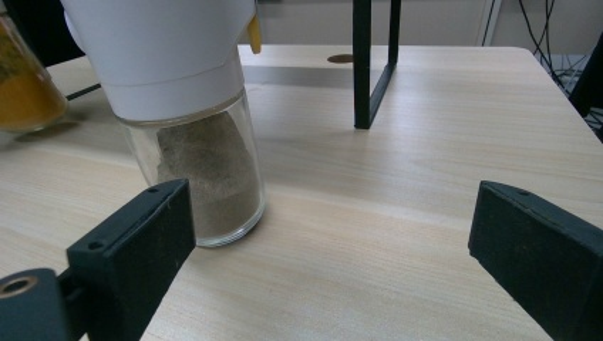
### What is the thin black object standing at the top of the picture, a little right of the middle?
A black frame or leg

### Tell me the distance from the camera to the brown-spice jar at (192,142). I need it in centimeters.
13.1

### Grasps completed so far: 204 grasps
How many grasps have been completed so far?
204 grasps

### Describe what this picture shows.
A robot gripper's dark fingers are open over a pale wooden table, with a white-topped glass jar of greyish-brown powder on the left, another jar of orange-brown contents behind it and a black frame further back.

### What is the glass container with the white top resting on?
A light wooden table

